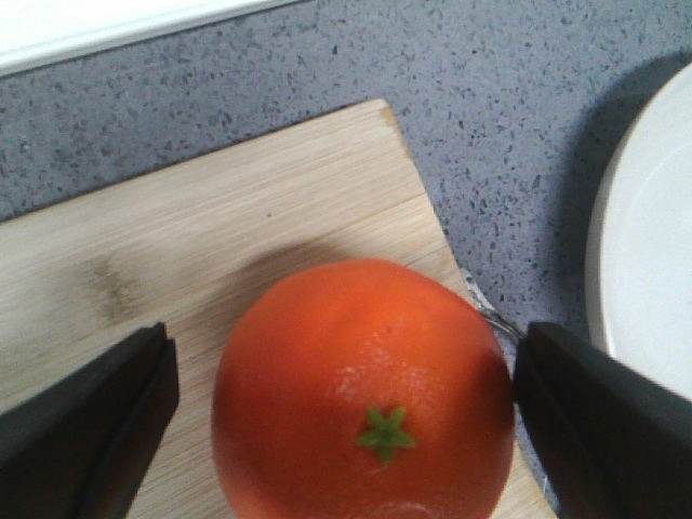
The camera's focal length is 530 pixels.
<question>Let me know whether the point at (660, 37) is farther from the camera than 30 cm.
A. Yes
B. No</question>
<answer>B.</answer>
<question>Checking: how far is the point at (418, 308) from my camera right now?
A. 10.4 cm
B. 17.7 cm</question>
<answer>A.</answer>
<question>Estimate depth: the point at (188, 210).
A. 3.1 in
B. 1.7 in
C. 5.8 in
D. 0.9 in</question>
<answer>C.</answer>
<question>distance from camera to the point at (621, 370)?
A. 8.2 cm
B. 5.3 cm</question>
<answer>A.</answer>
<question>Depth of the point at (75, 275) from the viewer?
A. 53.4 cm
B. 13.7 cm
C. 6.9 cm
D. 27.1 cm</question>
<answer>B.</answer>
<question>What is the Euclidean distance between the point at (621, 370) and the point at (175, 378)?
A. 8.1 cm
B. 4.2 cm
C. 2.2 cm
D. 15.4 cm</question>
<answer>A.</answer>
